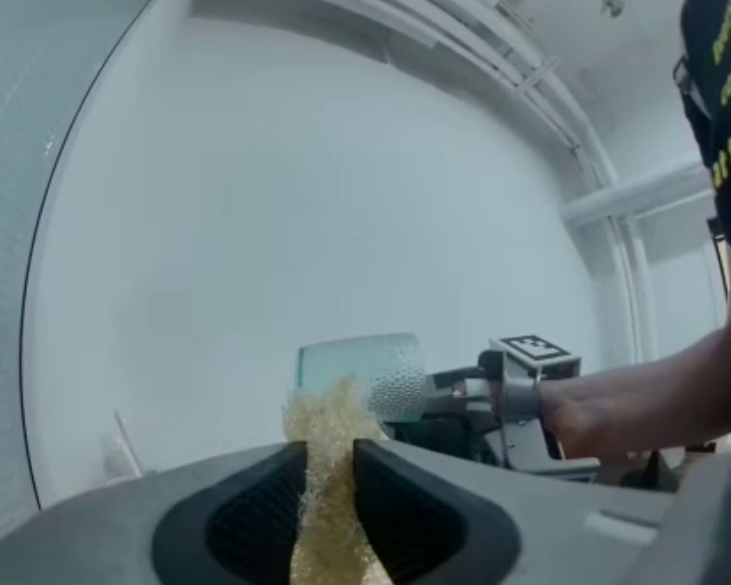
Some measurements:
Question: How far into the scene is the scrubber near (334, 486), counting from the camera in cm? Answer in a sentence.
Answer: From where the picture was taken, the scrubber near (334, 486) is about 9.9 centimetres away.

Question: delta depth the spot at (396, 306) vs the spot at (126, 352) in cm? Answer in a sentence.
Answer: The spot at (396, 306) is more remote from the camera than the spot at (126, 352) by 44.7 centimetres.

Question: Determine the distance from the scrubber near (334, 486) to the spot at (246, 113). Answer in cm. Answer in a sentence.
Answer: distance from the scrubber near (334, 486) to the spot at (246, 113) is roughly 111.4 centimetres

Question: Straight-line distance, the spot at (396, 306) to the spot at (532, 110) in cm? Answer in a sentence.
Answer: Going straight from the spot at (396, 306) to the spot at (532, 110) covers 211.4 centimetres.

Question: Relative to the spot at (246, 113), how far back does the spot at (465, 179) sit in cm? Answer in a sentence.
Answer: Taking the spot at (246, 113) as the reference, the spot at (465, 179) is farther away by 55.3 centimetres.

Question: Is the distance from the camera to the spot at (474, 308) smaller than the distance from the camera to the spot at (532, 110)? Return a boolean.
Answer: True

Question: Estimate, in the real 3D scene, the distance from the spot at (424, 405) to the spot at (474, 308). Answer in cm. Answer in a sentence.
Answer: The distance from the spot at (424, 405) to the spot at (474, 308) is 105.0 centimetres.

